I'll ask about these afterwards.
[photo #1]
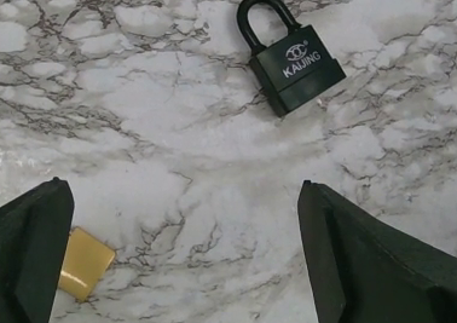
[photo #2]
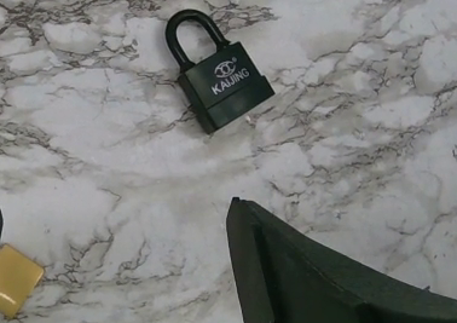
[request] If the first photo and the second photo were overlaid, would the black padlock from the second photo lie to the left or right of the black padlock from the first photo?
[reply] Left.
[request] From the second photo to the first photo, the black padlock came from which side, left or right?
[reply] Left.
